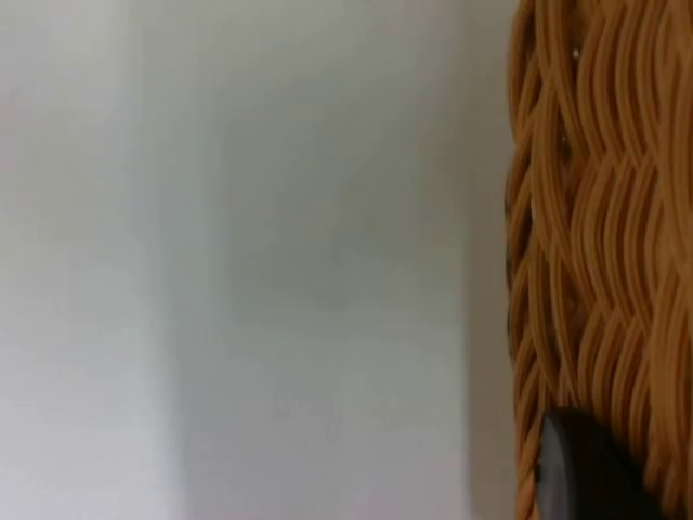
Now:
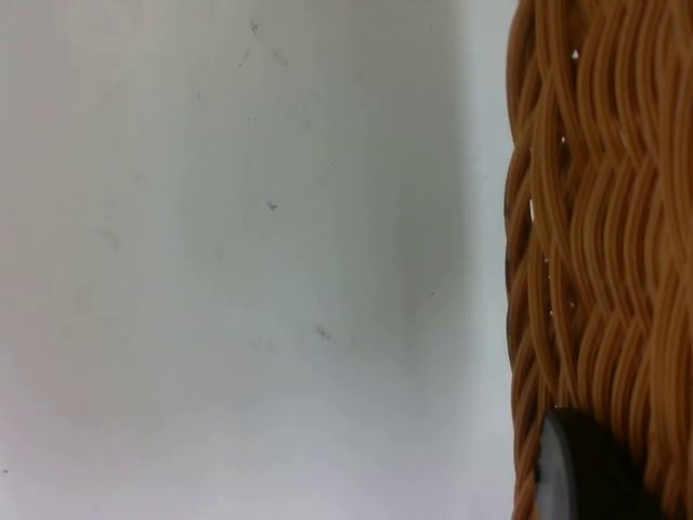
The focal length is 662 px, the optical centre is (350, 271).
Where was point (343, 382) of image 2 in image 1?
hidden
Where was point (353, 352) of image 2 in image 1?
hidden
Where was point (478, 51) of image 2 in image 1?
out of view
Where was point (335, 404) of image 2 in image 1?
hidden
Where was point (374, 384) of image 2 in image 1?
hidden
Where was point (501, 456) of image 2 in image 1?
out of view
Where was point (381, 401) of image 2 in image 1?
hidden
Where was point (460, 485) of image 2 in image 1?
out of view
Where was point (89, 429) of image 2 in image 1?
out of view
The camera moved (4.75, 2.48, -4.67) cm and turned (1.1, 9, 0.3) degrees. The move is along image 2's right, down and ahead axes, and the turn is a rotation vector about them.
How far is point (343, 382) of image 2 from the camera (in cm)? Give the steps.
Same point in image 1: hidden, so can't triangulate
Depth by eye ≈ 30.1 cm
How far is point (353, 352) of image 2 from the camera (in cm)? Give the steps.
Same point in image 1: hidden, so can't triangulate
Depth by eye ≈ 30.3 cm
